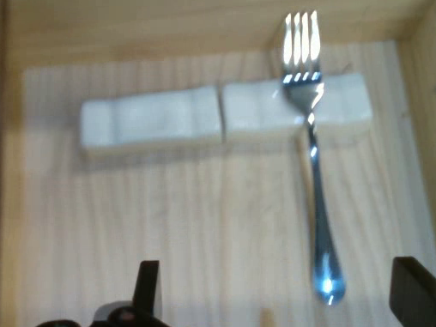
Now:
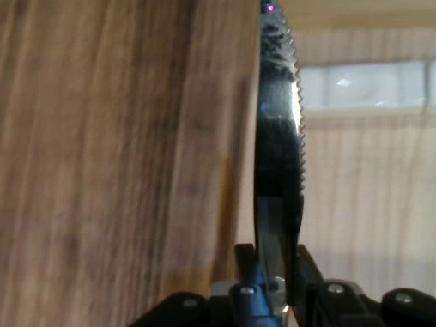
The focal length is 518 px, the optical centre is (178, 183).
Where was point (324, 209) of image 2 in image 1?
[132, 263]
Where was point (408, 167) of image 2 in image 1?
[217, 201]
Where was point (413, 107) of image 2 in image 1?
[211, 135]
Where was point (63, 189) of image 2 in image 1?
out of view
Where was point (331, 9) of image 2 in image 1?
[108, 32]
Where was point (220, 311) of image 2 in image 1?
on the gripper
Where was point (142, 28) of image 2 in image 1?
out of view
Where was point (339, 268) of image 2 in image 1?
out of view
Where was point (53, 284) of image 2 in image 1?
out of view
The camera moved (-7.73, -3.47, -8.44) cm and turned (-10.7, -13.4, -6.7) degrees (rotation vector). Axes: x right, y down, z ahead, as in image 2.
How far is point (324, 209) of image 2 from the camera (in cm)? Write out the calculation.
In image 1: (132, 263)
Lens distortion: small
With the camera's turn undone = (132, 263) rotated by (10.7, 13.4, 6.7) degrees = (250, 167)
Shift in x = 250 - 324 = -74 px
Pixels from centre = 250 - 178 = 72 px
Depth = (focal length * move right - pixels from centre * move ahead) / shift = (518 * (-7.73) - 72 * (-8.44)) / (-74) = (-4004.14 - (-607.68)) / (-74) = -3396.46 / (-74) = 45.9 cm
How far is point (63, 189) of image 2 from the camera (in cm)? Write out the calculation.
In image 1: out of view, so can't triangulate
Estimated depth: about 41.2 cm
